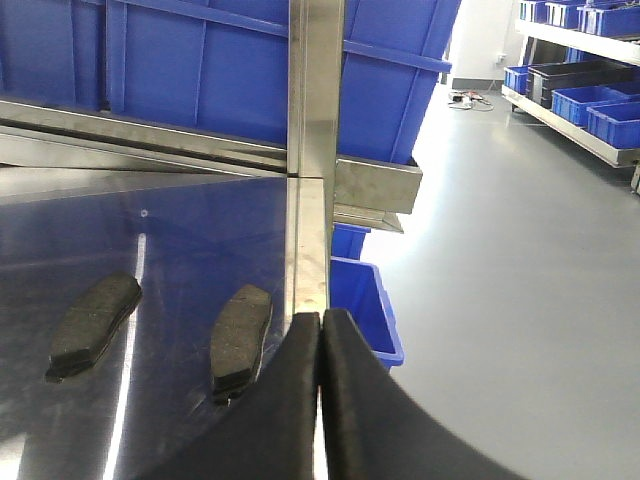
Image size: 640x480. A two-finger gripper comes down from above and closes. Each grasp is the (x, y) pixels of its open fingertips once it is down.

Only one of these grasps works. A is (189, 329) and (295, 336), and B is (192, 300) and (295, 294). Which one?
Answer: A

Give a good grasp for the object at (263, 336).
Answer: [[200, 335], [281, 341]]

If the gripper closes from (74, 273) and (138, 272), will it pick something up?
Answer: No

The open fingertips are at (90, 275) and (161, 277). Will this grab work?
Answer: No

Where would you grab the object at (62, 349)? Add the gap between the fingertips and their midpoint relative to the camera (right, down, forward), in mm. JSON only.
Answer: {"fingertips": [[57, 315], [136, 322]], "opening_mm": 59, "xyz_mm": [-163, 69, 365]}

